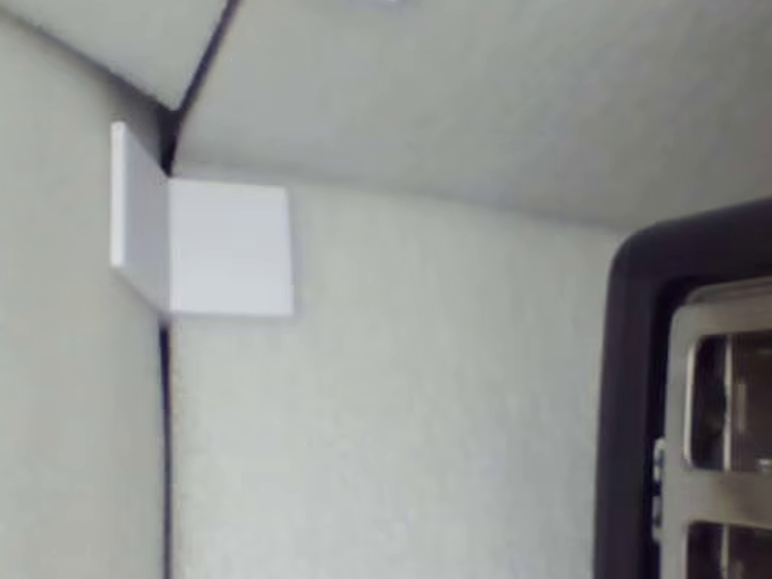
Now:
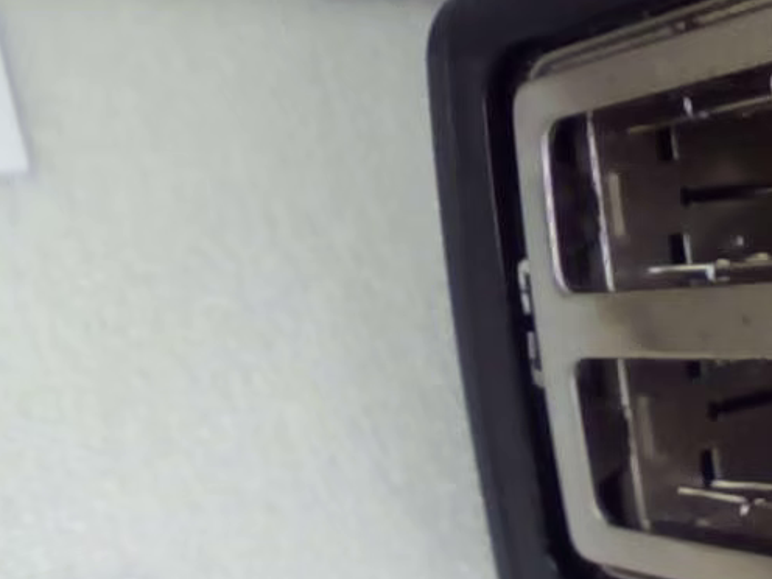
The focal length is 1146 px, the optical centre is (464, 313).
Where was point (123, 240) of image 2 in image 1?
[346, 382]
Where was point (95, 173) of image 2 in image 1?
[336, 328]
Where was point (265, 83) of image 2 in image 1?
[474, 282]
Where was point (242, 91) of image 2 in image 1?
[455, 285]
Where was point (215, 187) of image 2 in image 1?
[421, 355]
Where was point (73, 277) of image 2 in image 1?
[305, 403]
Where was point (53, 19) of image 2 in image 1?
[330, 210]
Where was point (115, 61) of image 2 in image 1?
[367, 248]
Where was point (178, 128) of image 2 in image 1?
[402, 305]
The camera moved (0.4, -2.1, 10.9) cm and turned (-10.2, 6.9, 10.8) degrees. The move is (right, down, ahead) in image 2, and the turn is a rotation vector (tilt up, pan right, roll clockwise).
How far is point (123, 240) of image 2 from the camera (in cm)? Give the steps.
Match in image 1: (346, 382)
Lens distortion: small
With the camera's turn undone = (346, 382) rotated by (10.2, -6.9, -10.8) degrees = (200, 212)
Shift in x = 200 - 123 = 77 px
Pixels from centre = 200 - 464 = -264 px
Depth = (focal length × move right - pixels from centre × move ahead) / shift = (1146 × 0.4 - (-264) × 10.9) / 77 = (458.4 - (-2877.6)) / 77 = 3336 / 77 = 43.3 cm
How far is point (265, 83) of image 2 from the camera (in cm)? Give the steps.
Match in image 1: (474, 282)
Lens distortion: small
With the camera's turn undone = (474, 282) rotated by (10.2, -6.9, -10.8) degrees = (309, 87)
Shift in x = 309 - 265 = 44 px
Pixels from centre = 309 - 464 = -155 px
Depth = (focal length × move right - pixels from centre × move ahead) / shift = (1146 × 0.4 - (-155) × 10.9) / 44 = (458.4 - (-1689.5)) / 44 = 2147.9 / 44 = 48.8 cm
